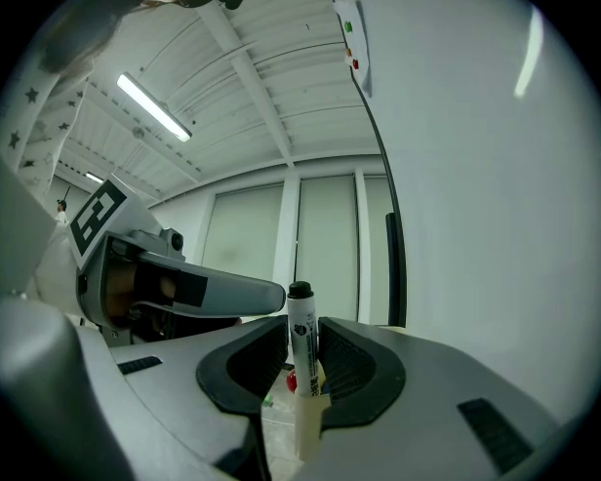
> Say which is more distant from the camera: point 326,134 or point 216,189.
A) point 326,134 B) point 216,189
B)
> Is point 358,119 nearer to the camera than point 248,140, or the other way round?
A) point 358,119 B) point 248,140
A)
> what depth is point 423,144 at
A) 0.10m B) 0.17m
A)
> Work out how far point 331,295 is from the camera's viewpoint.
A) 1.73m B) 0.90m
A)
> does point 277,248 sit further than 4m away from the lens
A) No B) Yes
A)
